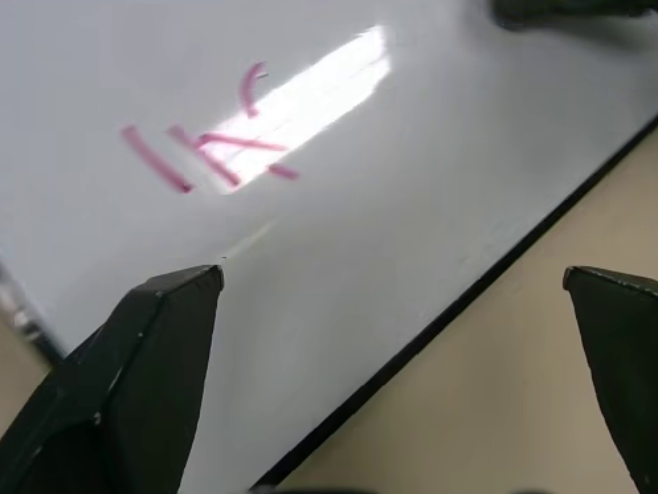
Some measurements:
- The drawings at (216, 150) or the surface at (542, 213), which one's closer?
- The drawings at (216, 150)
- How far off is the surface at (441, 92) from whoever took this picture?
- Roughly 7.2 in
- depth of the surface at (400, 334)
- Roughly 6.4 in
- Report the depth value at the surface at (601, 199).
- Roughly 7.9 in
